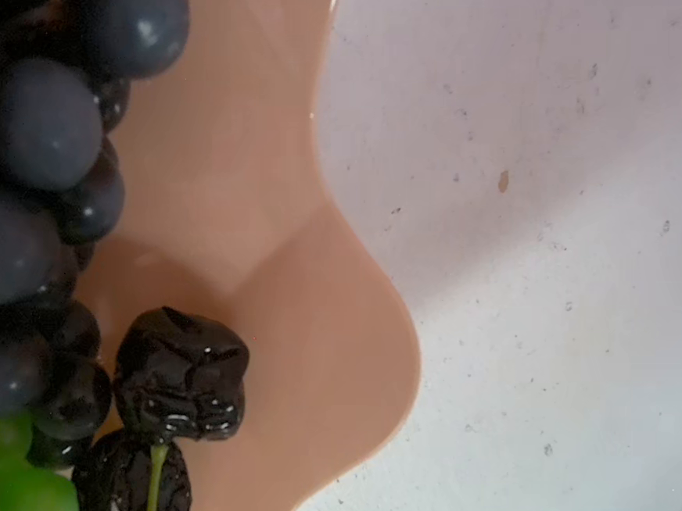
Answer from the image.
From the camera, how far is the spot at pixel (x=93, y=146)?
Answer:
7.8cm
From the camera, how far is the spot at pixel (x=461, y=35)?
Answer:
21.2cm
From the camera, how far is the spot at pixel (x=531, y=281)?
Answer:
25.8cm
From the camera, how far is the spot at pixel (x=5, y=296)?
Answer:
7.3cm
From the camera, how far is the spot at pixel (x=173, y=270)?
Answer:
12.7cm
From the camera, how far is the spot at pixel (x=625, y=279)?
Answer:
30.1cm
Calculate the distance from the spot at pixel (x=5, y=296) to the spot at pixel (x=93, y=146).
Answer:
2.6cm
